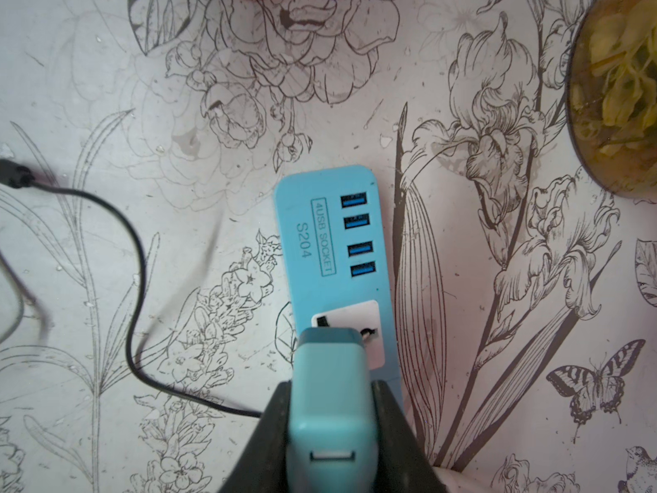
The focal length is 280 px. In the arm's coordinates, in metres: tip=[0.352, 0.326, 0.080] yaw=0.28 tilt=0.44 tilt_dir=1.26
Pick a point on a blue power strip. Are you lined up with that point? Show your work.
Blue power strip: pixel (326, 202)
Where the gripper would land: (333, 399)
Error right in the picture ≈ 0.007 m (measured parallel to the ground, though from here the point appears left of the landing spot)
Error up in the picture ≈ 0.064 m
Picture right, in the arm's axes = (cos(yaw), sin(yaw)) = (cos(0.28), sin(0.28)) = (0.961, 0.276)
Picture up, in the arm's axes = (-sin(yaw), cos(yaw)) = (-0.276, 0.961)
Move = error right * picture right + error up * picture up = 0.007 * (0.961, 0.276) + 0.064 * (-0.276, 0.961) = (-0.011, 0.063) m
Target = tip + move = (0.352, 0.326) + (-0.011, 0.063) = (0.341, 0.389) m
Length of the move = sqrt((-0.011)^2 + 0.063^2) = 0.064 m
Lined up (within 0.02 m)? 0.064 >= 0.02, so no
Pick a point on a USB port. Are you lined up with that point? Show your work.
USB port: pixel (358, 219)
Where the gripper would land: (333, 399)
Error right in the picture ≈ 0.022 m
Error up in the picture ≈ 0.056 m
Picture right, in the arm's axes = (cos(yaw), sin(yaw)) = (cos(0.28), sin(0.28)) = (0.961, 0.276)
Picture up, in the arm's axes = (-sin(yaw), cos(yaw)) = (-0.276, 0.961)
Move = error right * picture right + error up * picture up = 0.022 * (0.961, 0.276) + 0.056 * (-0.276, 0.961) = (0.006, 0.060) m
Target = tip + move = (0.352, 0.326) + (0.006, 0.060) = (0.358, 0.386) m
Length of the move = sqrt(0.006^2 + 0.060^2) = 0.060 m
Lined up (within 0.02 m)? 0.060 >= 0.02, so no
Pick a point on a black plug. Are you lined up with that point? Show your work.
Black plug: pixel (8, 173)
Where the gripper would land: (333, 399)
Error right in the picture ≈ -0.127 m
Error up in the picture ≈ 0.074 m
Picture right, in the arm's axes = (cos(yaw), sin(yaw)) = (cos(0.28), sin(0.28)) = (0.961, 0.276)
Picture up, in the arm's axes = (-sin(yaw), cos(yaw)) = (-0.276, 0.961)
Move = error right * picture right + error up * picture up = -0.127 * (0.961, 0.276) + 0.074 * (-0.276, 0.961) = (-0.142, 0.036) m
Target = tip + move = (0.352, 0.326) + (-0.142, 0.036) = (0.210, 0.362) m
Length of the move = sqrt((-0.142)^2 + 0.036^2) = 0.146 m
Lined up (within 0.02 m)? 0.146 >= 0.02, so no
